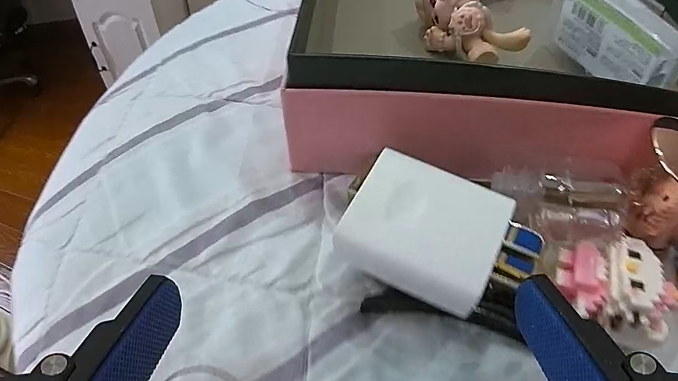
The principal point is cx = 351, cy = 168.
### The camera defines the axes x right, y down, z forward. What's the position of the small doll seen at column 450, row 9 relative to it in centimetres?
(5.8, -8.4, 20.6)

